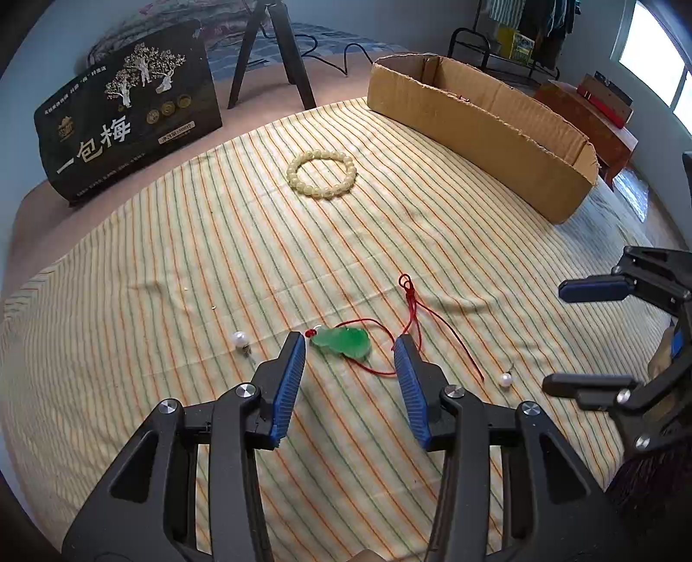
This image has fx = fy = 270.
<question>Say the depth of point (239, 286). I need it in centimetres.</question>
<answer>about 15.4 cm</answer>
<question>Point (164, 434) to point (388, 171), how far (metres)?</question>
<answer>about 0.225 m</answer>
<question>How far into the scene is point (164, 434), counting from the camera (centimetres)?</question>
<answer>about 5.1 cm</answer>
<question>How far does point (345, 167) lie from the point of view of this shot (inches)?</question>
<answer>about 8.4 in</answer>
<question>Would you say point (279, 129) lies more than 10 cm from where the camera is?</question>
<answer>yes</answer>
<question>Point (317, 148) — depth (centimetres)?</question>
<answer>about 22.8 cm</answer>
